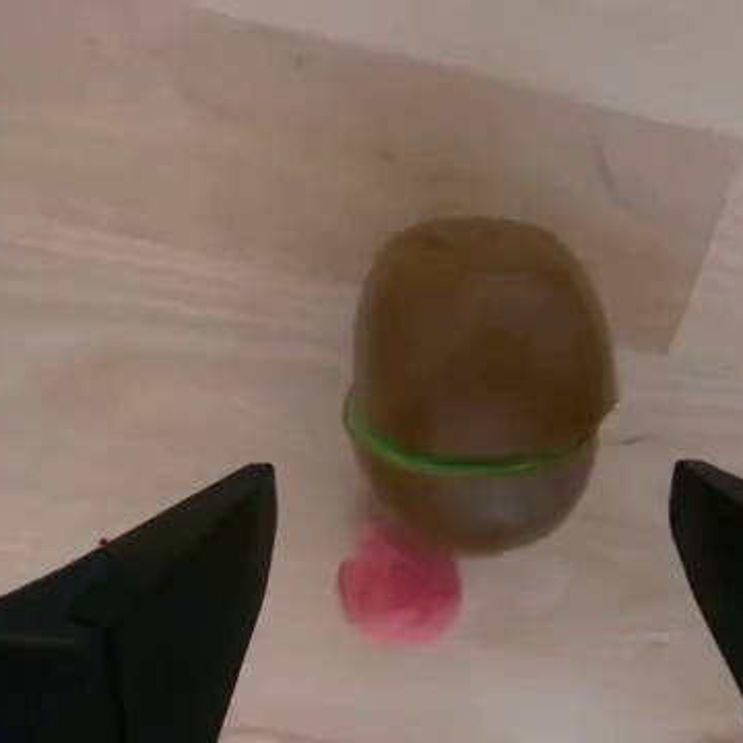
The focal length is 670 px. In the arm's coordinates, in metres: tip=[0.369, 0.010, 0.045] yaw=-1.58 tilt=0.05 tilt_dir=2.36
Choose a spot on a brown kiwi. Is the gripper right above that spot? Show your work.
Brown kiwi: at (475, 382)
Where the gripper would land: (471, 471)
Gap right in the picture ≈ 0.000 m
Gap up in the picture ≈ 0.015 m
Picture right, in the arm's axes = (cos(yaw), sin(yaw)) = (cos(-1.58), sin(-1.58)) = (-0.009, -1.000)
Picture up, in the arm's axes = (-sin(yaw), cos(yaw)) = (1.000, -0.009)
Move = gap right * picture right + gap up * picture up = 0.000 * (-0.009, -1.000) + 0.015 * (1.000, -0.009) = (0.015, 0.000) m
New position = tip + move = (0.369, 0.010) + (0.015, 0.000) = (0.384, 0.010) m
Length of the move = sqrt(0.015^2 + 0.000^2) = 0.015 m
Lined up (within 0.02 m)? 0.015 < 0.02, so yes
